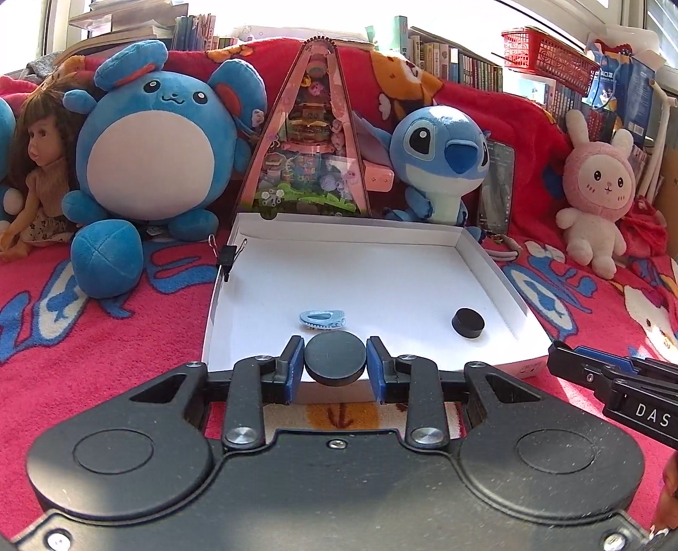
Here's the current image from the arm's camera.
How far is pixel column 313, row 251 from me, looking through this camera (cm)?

36.8 centimetres.

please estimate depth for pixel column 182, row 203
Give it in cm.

Around 32.3 centimetres.

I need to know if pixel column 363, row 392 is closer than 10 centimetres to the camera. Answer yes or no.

no

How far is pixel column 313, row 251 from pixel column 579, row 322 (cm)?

Roughly 36.7 centimetres in a straight line.

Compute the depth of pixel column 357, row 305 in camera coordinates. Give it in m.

The camera is 0.304 metres from pixel column 357, row 305.

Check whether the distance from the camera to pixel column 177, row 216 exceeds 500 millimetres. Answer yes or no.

no

